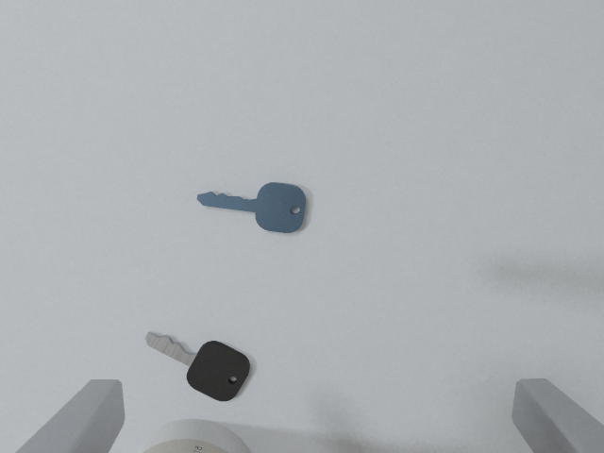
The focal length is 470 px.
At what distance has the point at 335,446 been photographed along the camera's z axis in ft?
0.757

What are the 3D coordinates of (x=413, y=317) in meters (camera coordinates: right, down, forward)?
(0.051, 0.042, 0.217)

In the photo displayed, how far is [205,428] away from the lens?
0.221 meters

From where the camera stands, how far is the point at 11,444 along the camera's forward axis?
23.0 cm

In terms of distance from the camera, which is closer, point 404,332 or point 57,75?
point 57,75

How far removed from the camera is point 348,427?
0.228m

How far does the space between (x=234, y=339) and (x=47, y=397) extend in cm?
9.5

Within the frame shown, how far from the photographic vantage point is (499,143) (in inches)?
7.88

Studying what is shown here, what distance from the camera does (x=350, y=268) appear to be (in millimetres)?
212

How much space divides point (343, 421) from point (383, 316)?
0.057 m

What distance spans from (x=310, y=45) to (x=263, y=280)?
102 mm

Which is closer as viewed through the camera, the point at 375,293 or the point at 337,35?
the point at 337,35

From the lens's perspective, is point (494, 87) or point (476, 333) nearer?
point (494, 87)

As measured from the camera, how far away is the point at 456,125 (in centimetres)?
19.9

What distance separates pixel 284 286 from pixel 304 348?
3.2cm

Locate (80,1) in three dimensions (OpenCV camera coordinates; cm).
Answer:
(-8.8, -9.0, 18.8)

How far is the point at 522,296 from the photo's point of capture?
0.704 ft
